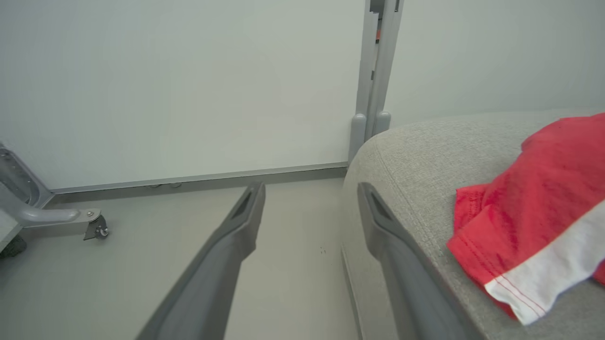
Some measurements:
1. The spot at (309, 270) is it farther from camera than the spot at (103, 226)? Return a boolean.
false
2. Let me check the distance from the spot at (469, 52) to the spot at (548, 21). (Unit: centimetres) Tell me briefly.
distance from the spot at (469, 52) to the spot at (548, 21) is roughly 19.2 centimeters
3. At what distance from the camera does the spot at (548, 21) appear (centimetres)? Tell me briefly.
In camera coordinates, the spot at (548, 21) has a depth of 49.5 centimeters.
